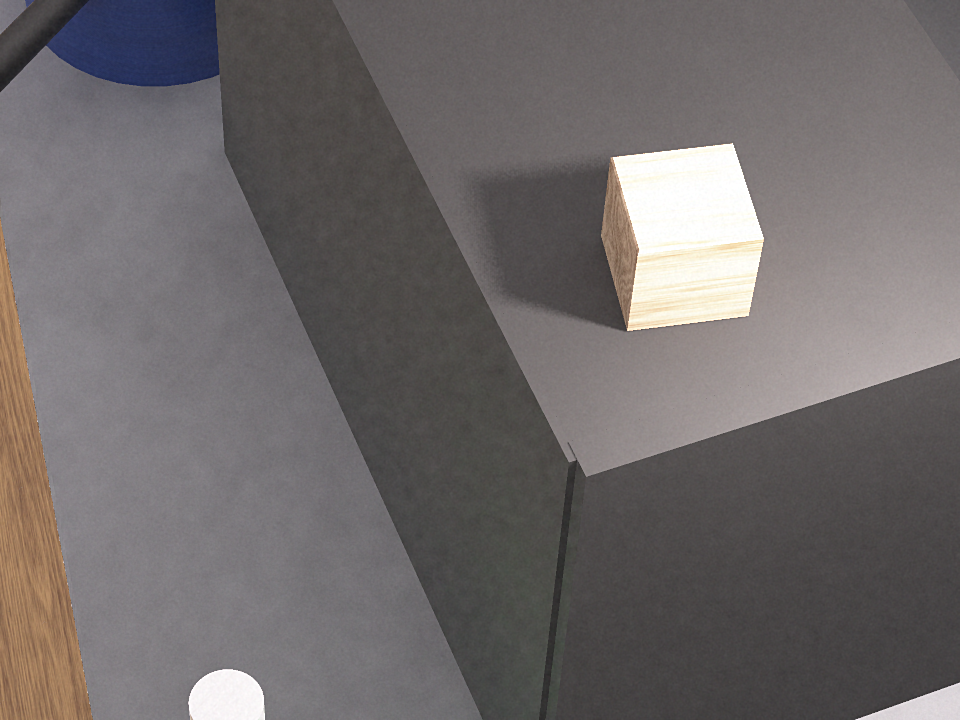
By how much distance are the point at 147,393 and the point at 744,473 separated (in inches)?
17.85

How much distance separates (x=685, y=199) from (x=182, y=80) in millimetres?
581

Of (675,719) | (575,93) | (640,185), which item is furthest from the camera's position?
(675,719)

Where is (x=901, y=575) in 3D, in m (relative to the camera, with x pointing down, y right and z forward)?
(0.100, 0.195, 1.169)

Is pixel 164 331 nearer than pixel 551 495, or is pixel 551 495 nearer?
pixel 551 495

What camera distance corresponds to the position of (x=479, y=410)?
110.2 cm

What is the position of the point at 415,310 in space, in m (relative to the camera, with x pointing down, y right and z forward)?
(-0.023, -0.030, 1.160)

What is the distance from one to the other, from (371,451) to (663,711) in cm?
24.2

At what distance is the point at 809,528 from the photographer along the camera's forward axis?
3.599 feet

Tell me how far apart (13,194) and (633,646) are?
1.748ft

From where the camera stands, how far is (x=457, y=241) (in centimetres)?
105.9

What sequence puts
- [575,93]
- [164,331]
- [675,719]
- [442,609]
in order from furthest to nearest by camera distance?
1. [164,331]
2. [442,609]
3. [675,719]
4. [575,93]

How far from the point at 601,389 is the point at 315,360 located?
41.1 cm

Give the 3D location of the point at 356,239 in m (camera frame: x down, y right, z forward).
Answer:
(-0.059, -0.060, 1.232)

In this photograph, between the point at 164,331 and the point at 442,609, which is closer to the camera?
the point at 442,609

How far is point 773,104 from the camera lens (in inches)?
43.83

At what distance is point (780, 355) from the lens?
1.03 m

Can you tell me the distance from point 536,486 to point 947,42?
426 mm

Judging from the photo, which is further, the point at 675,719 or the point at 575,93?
the point at 675,719

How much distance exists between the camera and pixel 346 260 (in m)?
1.27

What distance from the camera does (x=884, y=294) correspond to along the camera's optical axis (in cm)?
105.1

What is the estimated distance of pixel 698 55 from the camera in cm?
112.9

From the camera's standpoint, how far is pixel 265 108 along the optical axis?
1346mm
